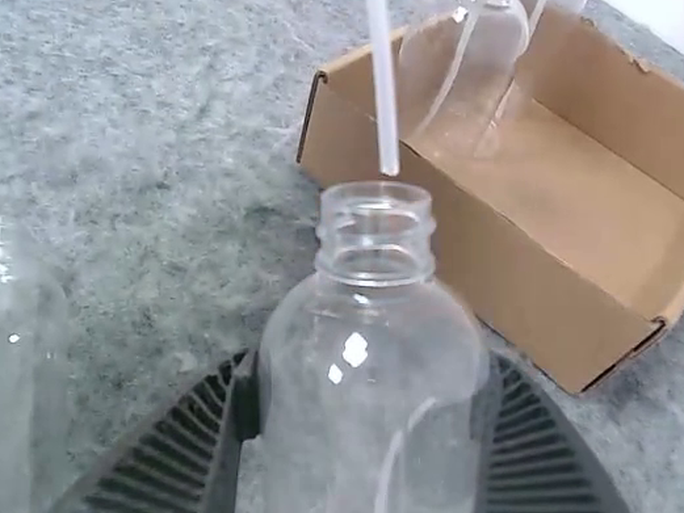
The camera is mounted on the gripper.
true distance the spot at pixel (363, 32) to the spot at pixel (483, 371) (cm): 27.6
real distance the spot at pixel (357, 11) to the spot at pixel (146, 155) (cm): 17.5
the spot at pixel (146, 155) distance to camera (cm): 25.2
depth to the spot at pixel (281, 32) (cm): 32.4
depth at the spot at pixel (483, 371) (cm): 11.3
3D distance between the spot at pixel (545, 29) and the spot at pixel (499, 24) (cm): 8.9
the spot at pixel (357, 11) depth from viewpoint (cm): 35.6
